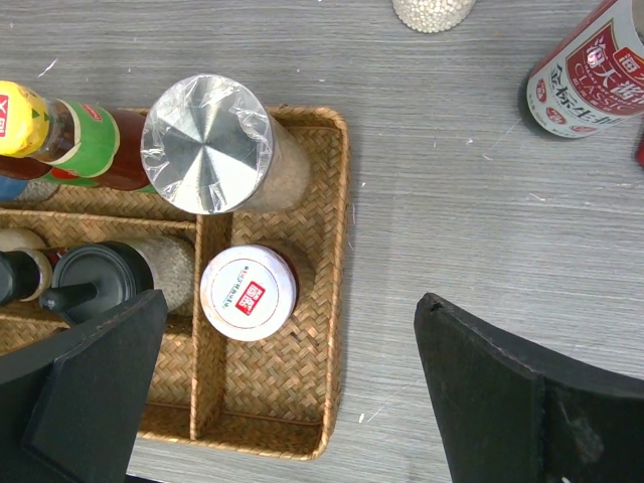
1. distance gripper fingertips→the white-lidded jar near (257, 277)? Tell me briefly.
Close to 12.6 cm.
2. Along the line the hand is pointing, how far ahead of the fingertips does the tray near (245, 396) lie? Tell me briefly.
6.2 cm ahead.
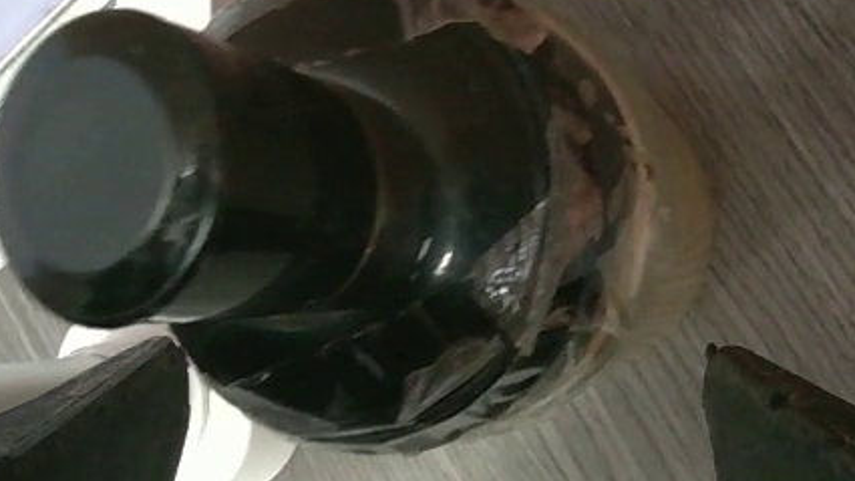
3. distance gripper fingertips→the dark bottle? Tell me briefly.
Close to 7.7 cm.
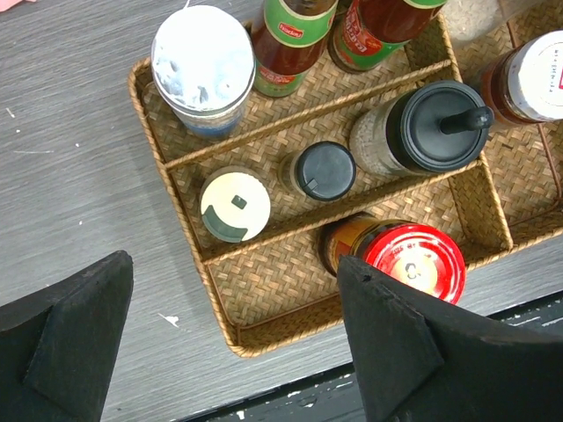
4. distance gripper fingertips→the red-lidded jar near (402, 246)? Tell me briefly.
Close to 13.1 cm.
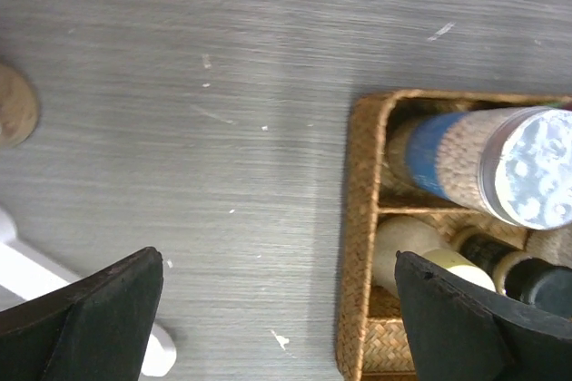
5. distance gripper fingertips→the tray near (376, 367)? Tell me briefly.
Close to 27.1 cm.
